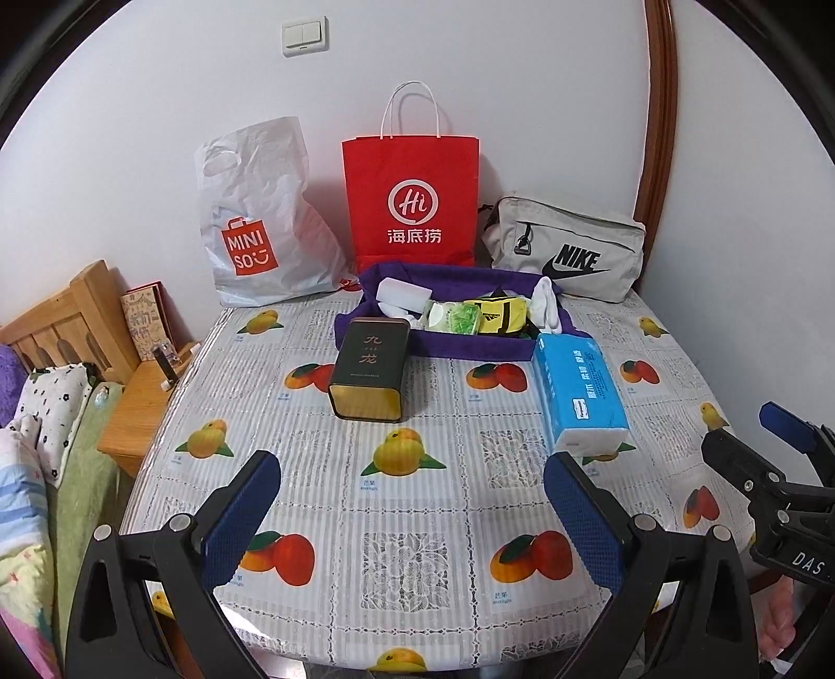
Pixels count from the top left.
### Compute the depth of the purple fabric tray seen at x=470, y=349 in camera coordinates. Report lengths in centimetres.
43.6 cm

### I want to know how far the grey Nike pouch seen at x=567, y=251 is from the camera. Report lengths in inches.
21.0 in

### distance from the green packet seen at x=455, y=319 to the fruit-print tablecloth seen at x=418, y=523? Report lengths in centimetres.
28.0 cm

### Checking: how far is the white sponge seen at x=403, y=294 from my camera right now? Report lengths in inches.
19.4 in

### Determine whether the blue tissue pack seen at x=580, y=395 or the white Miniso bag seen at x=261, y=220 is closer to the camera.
the blue tissue pack

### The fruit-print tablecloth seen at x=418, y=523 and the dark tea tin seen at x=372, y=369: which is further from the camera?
the dark tea tin

